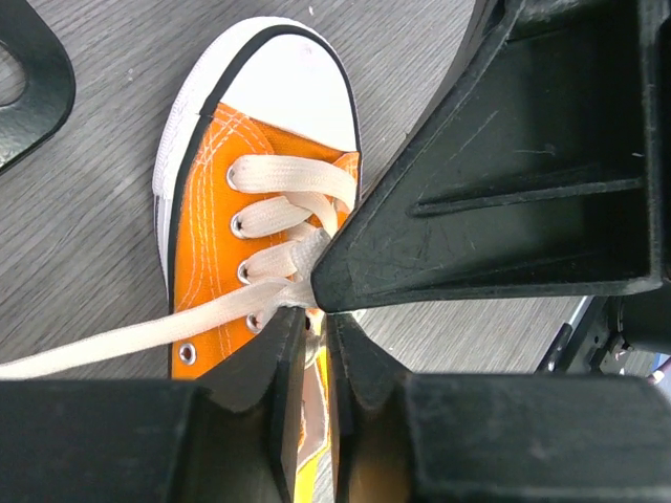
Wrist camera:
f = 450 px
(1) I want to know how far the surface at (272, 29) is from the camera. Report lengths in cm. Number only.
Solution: 16.4
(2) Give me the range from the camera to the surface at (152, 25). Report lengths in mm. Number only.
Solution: 178
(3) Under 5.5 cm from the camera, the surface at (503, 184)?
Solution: No.
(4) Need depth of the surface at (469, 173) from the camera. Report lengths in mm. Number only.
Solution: 110
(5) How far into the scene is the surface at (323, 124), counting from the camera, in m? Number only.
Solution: 0.175
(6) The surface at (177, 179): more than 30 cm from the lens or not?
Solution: No.
